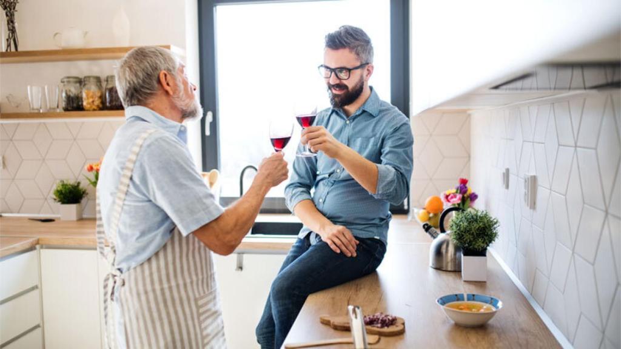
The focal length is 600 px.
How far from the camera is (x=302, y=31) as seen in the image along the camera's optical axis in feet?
11.1

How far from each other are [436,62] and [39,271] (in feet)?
7.09

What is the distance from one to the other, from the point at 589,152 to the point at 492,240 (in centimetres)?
67

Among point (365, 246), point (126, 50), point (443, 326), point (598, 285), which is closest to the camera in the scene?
point (598, 285)

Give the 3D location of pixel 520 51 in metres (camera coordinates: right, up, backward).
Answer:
(0.24, 0.14, -0.70)

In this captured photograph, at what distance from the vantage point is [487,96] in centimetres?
128

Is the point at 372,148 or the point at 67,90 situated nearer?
the point at 372,148

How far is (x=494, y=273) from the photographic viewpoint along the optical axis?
1988 mm

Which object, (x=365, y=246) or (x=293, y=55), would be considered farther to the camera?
(x=293, y=55)

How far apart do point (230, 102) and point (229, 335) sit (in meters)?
1.34

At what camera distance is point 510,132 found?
2.05 m

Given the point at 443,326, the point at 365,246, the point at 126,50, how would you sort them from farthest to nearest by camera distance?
the point at 126,50 > the point at 365,246 > the point at 443,326

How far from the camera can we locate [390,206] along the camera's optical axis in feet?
10.9

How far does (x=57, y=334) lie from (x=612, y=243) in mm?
2594

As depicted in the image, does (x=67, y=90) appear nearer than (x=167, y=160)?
No

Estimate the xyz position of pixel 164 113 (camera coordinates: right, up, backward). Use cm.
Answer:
(-40, 17, -167)

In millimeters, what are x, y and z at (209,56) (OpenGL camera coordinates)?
(-580, 681, -3459)

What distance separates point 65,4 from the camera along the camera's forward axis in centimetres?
337

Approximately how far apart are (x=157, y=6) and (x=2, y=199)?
1463mm

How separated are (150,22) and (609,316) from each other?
9.21 ft

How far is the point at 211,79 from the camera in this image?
3465 millimetres

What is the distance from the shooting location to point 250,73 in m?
3.45

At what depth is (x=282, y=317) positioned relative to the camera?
1.74m
